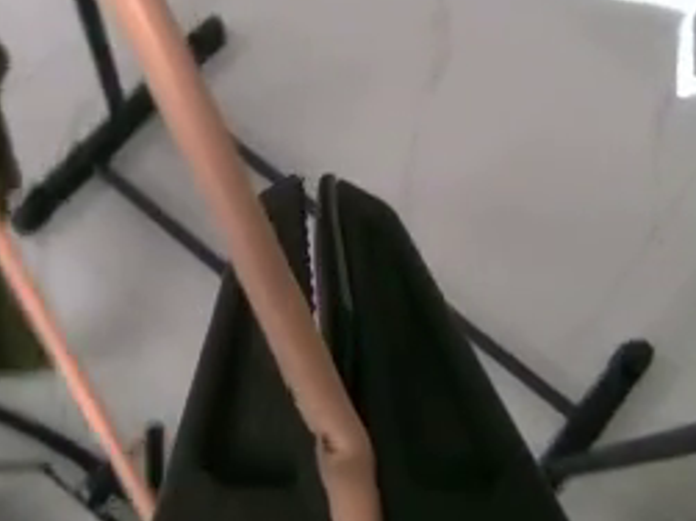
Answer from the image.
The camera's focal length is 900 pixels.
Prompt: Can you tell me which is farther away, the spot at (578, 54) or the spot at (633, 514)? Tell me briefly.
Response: Farther: the spot at (578, 54)

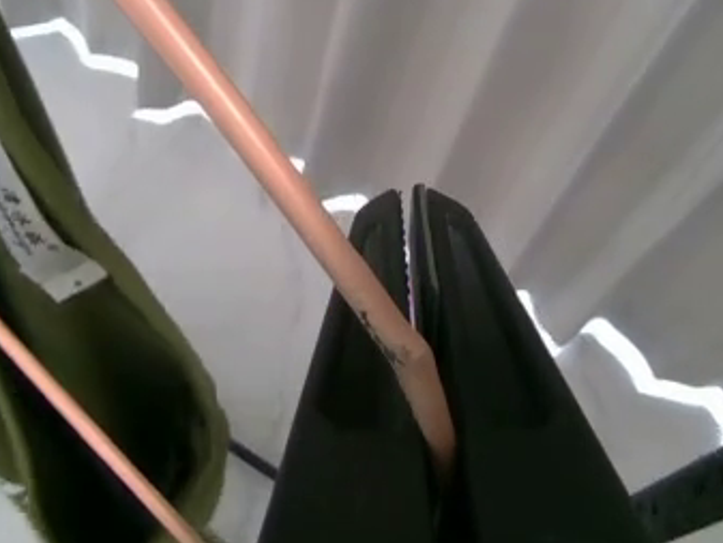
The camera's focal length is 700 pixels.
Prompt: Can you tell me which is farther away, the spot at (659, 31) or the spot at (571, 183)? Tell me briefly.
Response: Farther: the spot at (571, 183)

